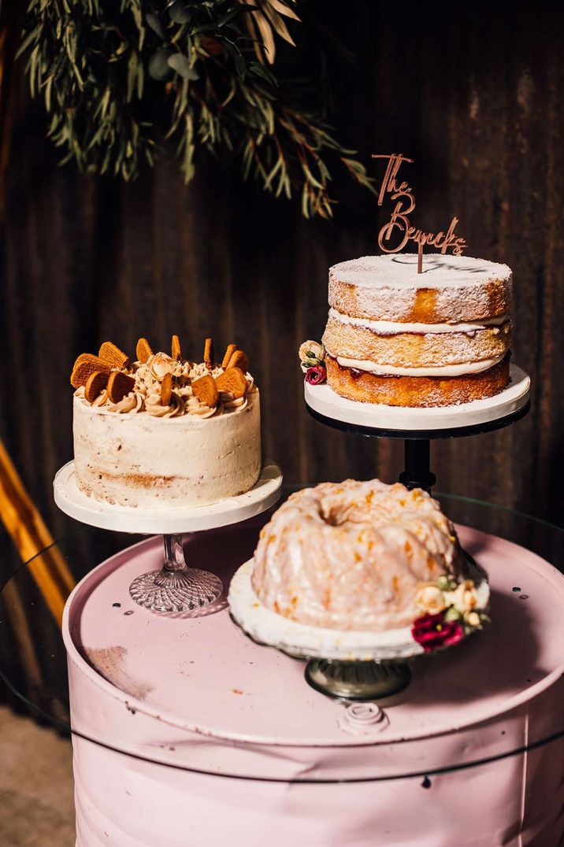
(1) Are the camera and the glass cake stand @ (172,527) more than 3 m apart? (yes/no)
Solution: no
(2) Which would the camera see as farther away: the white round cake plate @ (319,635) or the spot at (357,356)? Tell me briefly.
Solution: Looks like the spot at (357,356).
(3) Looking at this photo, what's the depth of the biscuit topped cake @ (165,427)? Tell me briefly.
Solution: Somewhere near 1.65 m.
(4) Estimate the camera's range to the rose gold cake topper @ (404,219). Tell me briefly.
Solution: Approximately 1.75 m.
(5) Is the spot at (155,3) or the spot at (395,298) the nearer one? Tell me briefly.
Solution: Looks like the spot at (395,298).
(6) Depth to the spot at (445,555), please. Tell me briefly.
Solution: Estimated at 1.48 m.
